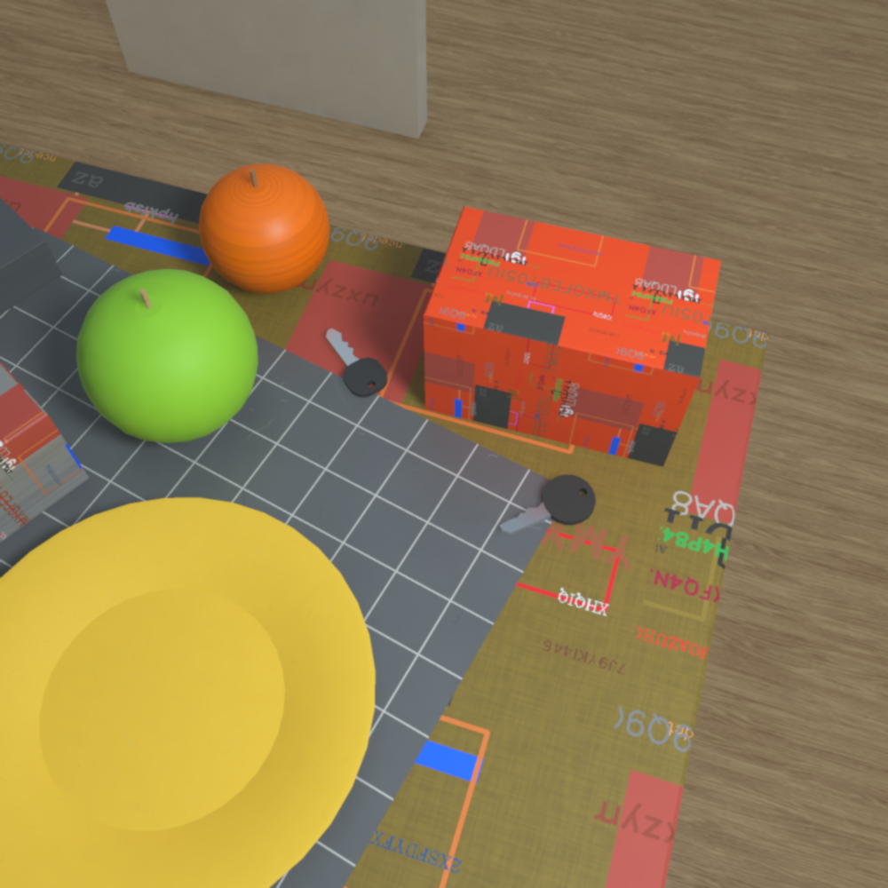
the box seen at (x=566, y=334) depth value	41.5 cm.
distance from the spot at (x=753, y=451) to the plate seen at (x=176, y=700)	123.4 cm.
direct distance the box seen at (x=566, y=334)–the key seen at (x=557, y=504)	8.6 cm.
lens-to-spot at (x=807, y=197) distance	175.9 cm.
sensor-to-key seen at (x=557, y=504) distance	45.6 cm.
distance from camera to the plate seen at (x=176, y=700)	40.8 cm.
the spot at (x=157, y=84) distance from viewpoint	190.3 cm.
